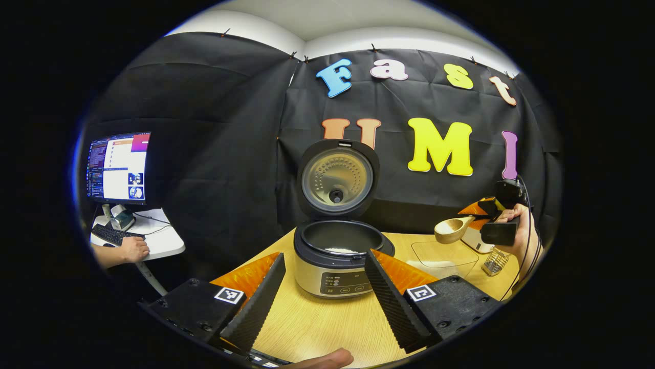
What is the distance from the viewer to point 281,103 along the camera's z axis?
2.955ft

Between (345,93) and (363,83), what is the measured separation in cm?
13.1

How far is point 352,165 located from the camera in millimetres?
415

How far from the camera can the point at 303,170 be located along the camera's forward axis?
1.294ft

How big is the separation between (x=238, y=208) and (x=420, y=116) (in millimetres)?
1091

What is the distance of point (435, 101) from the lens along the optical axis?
57.5 centimetres

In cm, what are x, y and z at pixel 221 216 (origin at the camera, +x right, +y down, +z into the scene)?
(-56.7, 18.5, 72.8)

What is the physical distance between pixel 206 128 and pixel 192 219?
53.8 centimetres

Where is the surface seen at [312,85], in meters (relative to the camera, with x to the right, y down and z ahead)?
(-0.093, -0.773, 0.897)

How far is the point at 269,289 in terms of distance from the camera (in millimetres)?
88

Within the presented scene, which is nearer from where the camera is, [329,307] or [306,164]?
[329,307]

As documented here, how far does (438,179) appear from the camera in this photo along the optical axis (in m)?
0.619

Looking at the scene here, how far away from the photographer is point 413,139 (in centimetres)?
65.6

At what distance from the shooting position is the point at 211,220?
0.691m

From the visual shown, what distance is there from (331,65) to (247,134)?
77.1 centimetres

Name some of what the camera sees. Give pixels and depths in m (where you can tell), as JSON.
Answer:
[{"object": "wooden spoon", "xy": [453, 229]}, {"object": "rice container", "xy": [445, 256], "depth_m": 0.422}, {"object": "rice cooker", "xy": [337, 266], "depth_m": 0.234}, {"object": "monitor", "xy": [118, 166]}]

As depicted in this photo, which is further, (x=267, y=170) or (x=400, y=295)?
(x=267, y=170)

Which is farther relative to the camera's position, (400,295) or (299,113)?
(299,113)
